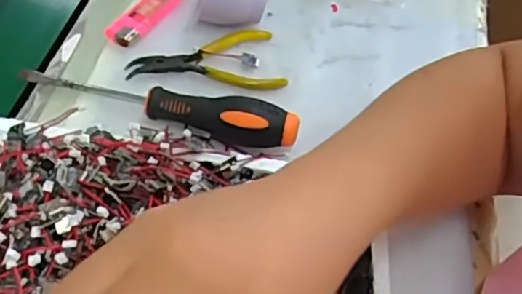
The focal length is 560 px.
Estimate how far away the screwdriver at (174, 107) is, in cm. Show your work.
Edges: (30, 81), (298, 116)
True span across the view ≈ 18.6 cm
Span in pixels = √((298 − 30)² + (116 − 81)²) = 270 px
Distance = focal length × true span ÷ span in pixels = 560 × 18.6 ÷ 270 = 38.6 cm
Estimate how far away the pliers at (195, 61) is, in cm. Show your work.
Edges: (124, 79), (287, 79)
True span across the view ≈ 12.4 cm
Span in pixels = 287 − 124 = 163 px
Distance = focal length × true span ÷ span in pixels = 560 × 12.4 ÷ 163 = 42.6 cm
